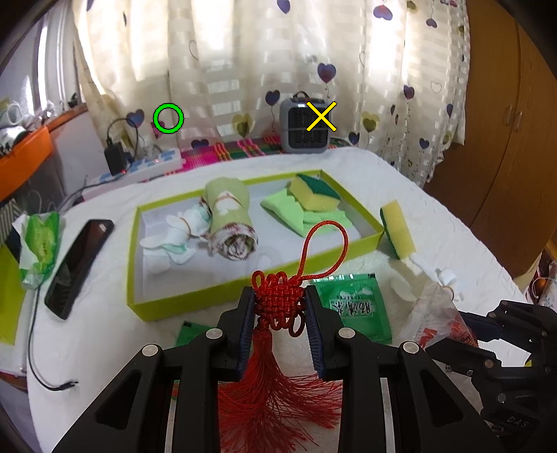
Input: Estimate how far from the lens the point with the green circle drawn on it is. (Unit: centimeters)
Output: Approx. 41.9 centimetres
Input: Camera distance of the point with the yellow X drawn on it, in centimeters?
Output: Approx. 41.4 centimetres
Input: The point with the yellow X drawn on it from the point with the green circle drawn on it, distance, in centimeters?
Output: Approx. 36.2 centimetres
